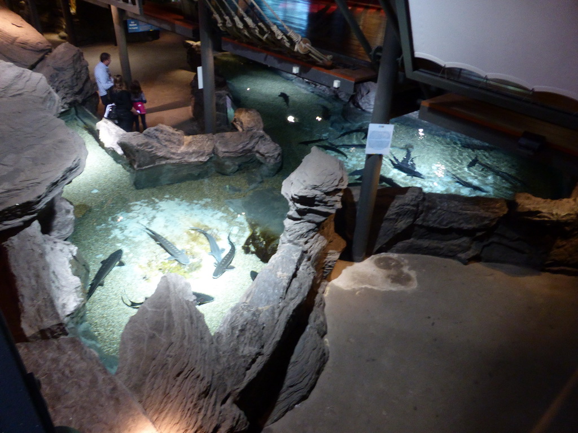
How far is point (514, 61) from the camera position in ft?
8.84

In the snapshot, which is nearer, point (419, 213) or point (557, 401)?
point (557, 401)

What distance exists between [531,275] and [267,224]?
3455 mm

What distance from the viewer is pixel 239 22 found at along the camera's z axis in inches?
208

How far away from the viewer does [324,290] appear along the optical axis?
4516mm

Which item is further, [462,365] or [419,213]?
[419,213]

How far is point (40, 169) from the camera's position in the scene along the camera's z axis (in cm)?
415

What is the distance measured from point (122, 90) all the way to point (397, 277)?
18.4ft

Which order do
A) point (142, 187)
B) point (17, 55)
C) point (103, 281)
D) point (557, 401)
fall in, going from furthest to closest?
point (17, 55) → point (142, 187) → point (103, 281) → point (557, 401)

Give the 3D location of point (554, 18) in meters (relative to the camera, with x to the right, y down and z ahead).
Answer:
(1.58, -1.18, 2.35)

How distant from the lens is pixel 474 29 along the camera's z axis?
2.73 meters

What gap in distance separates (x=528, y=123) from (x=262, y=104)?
704 centimetres

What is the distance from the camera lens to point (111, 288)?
4520 millimetres

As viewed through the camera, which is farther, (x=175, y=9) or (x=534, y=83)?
(x=175, y=9)

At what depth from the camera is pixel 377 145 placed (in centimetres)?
416

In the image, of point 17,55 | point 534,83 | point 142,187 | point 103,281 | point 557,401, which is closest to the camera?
point 534,83

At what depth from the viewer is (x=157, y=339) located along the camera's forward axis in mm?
3002

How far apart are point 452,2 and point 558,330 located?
11.3 ft

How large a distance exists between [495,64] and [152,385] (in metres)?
3.30

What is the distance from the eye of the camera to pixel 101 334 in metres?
4.05

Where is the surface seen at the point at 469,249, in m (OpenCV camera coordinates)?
(2.28, 0.42, 4.96)

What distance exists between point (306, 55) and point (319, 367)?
3517 millimetres

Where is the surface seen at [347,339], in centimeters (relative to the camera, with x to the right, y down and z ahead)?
(59, 124, 399)
